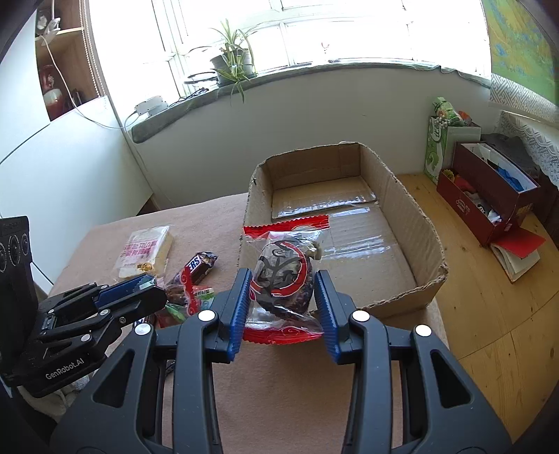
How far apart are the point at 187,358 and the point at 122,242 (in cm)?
45.8

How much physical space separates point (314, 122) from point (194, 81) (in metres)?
0.767

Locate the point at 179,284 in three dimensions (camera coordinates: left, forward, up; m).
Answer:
(0.113, 0.214, -0.072)

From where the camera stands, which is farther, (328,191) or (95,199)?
(95,199)

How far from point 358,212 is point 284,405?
0.245m

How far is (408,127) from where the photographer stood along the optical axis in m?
0.626

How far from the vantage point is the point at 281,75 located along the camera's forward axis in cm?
55.8

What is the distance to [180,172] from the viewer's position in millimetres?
789

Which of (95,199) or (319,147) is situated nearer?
(319,147)

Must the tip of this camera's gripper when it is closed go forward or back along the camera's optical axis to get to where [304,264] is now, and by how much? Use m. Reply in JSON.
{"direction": "back", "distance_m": 0.023}

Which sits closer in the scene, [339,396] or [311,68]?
[339,396]

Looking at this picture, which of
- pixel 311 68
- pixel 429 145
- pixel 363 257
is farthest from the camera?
pixel 429 145

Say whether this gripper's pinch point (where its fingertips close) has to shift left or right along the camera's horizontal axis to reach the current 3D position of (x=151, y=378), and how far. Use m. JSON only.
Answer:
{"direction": "left", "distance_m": 0.043}

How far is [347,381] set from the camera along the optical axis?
0.445ft

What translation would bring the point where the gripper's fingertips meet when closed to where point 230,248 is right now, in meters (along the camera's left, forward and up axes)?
(0.071, 0.164, -0.003)

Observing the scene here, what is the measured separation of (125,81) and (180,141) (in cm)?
47.4

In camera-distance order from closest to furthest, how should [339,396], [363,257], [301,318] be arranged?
[301,318] → [339,396] → [363,257]

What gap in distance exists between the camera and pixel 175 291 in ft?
0.674

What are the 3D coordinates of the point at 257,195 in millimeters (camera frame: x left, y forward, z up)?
(31, 286, 34)

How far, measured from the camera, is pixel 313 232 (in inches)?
4.94

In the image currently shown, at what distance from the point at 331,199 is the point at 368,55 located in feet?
4.384

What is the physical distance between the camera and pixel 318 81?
0.562 metres

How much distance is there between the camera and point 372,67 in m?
0.511

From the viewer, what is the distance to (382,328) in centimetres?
6.6

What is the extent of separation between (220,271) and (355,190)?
8.94 inches

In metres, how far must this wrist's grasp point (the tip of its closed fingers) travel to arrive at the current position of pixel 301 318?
0.037

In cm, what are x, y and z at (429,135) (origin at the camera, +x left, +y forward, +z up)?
(-55.6, 61.5, 31.8)
